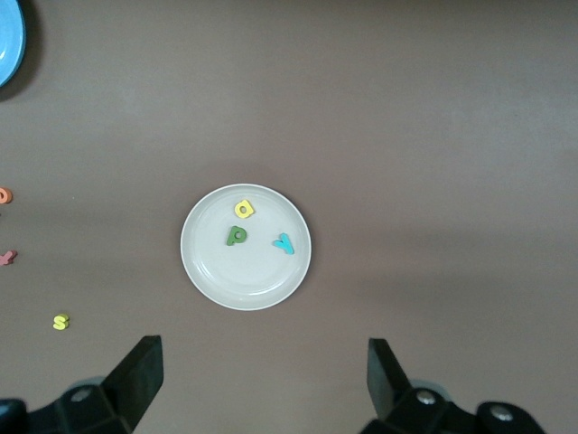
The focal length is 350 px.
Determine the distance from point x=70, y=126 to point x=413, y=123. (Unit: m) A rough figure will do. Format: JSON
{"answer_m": 0.52}

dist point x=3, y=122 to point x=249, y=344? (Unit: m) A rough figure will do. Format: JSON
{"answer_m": 0.52}

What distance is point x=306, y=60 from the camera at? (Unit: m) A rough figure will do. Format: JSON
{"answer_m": 0.51}

